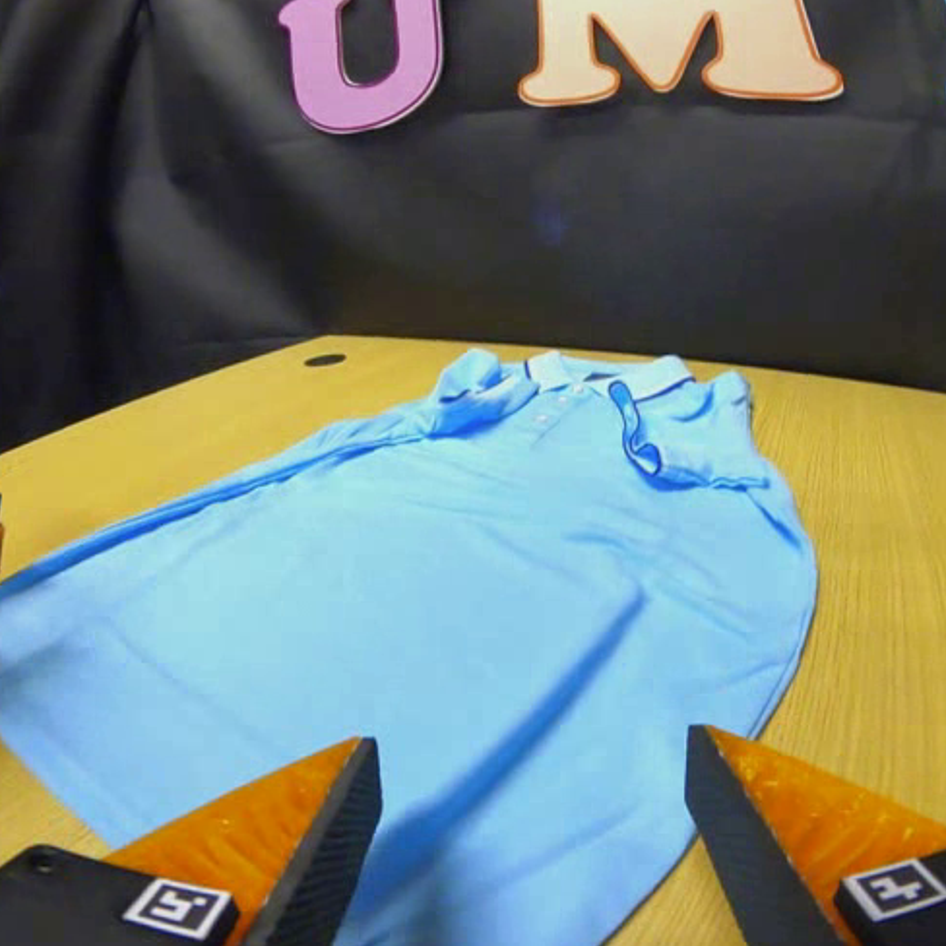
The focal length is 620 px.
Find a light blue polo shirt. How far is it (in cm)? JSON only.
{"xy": [491, 584], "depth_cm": 30.6}
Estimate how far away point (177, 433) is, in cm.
52.5
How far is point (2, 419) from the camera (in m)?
0.769
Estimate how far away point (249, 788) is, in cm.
10.8
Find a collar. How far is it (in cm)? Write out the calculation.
Pixel: (559, 371)
Opposite edges: (527, 373), (690, 379)
Size in the image = sqrt((690 - 527)**2 + (379 - 373)**2) = 163 px
Real size ~ 15.7 cm
Depth = focal length * real size / size in the image = 620 * 15.7 / 163 = 59.7 cm
